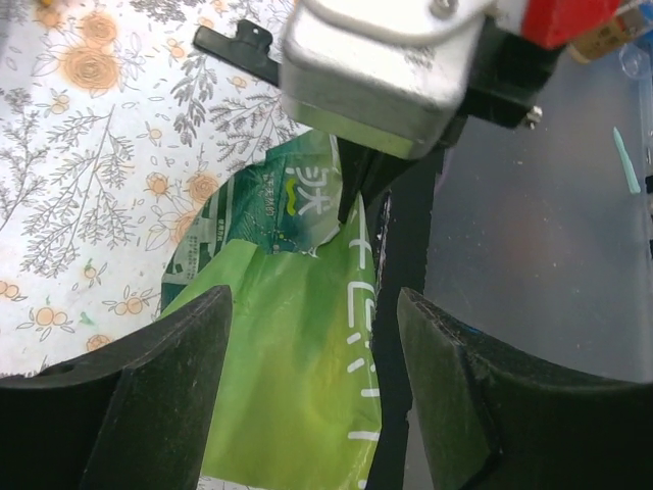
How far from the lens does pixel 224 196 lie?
0.883 feet

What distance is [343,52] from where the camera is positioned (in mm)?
82

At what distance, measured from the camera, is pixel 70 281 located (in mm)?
304

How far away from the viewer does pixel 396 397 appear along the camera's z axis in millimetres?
381

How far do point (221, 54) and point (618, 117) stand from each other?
617 millimetres

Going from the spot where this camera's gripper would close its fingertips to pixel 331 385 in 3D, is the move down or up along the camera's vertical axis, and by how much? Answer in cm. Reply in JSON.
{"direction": "down", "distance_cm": 4.6}

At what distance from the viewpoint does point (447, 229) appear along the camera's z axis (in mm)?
450

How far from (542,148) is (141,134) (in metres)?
0.502

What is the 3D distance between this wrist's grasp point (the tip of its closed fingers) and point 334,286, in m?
0.057

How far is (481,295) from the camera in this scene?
44.7 centimetres

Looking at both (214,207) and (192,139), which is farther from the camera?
(192,139)

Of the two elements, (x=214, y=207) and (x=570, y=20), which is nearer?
(x=570, y=20)

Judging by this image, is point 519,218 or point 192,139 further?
point 519,218

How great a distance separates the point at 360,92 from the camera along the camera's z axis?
0.287ft

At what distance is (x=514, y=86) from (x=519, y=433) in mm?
65

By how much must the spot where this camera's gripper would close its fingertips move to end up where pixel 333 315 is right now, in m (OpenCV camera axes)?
(0.009, 0.016, 0.051)

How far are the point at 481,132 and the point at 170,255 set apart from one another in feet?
1.320

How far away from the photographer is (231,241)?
245mm

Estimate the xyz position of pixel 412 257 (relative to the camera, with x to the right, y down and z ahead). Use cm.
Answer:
(10.0, 0.9, 42.3)

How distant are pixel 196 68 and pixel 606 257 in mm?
566

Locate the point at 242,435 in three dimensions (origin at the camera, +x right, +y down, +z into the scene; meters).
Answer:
(-0.037, 0.090, 0.191)

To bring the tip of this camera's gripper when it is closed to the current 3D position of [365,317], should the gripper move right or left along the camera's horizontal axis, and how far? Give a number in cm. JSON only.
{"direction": "right", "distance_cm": 2.4}

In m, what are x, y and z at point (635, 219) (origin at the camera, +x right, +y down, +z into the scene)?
(0.467, -0.042, 0.583)

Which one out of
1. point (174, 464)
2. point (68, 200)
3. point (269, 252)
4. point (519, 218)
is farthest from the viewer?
point (519, 218)

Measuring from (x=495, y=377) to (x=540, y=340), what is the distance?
46.4 cm

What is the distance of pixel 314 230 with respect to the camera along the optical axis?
0.264m

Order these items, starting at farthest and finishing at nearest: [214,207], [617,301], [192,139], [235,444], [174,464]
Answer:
1. [617,301]
2. [192,139]
3. [214,207]
4. [235,444]
5. [174,464]
